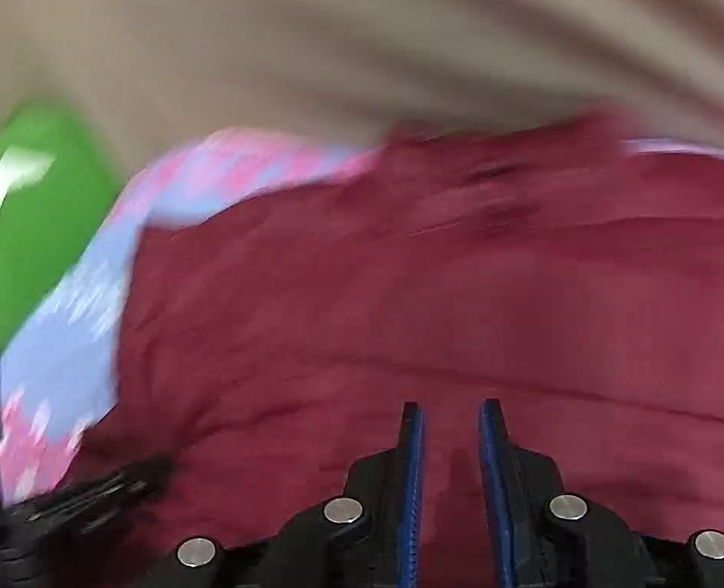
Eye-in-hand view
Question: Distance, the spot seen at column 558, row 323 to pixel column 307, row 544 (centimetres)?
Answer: 15.6

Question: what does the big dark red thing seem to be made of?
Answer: it looks like it's made of fabric.

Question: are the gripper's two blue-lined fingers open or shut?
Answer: they're open, with a gap between them.

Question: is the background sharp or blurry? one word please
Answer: blurry

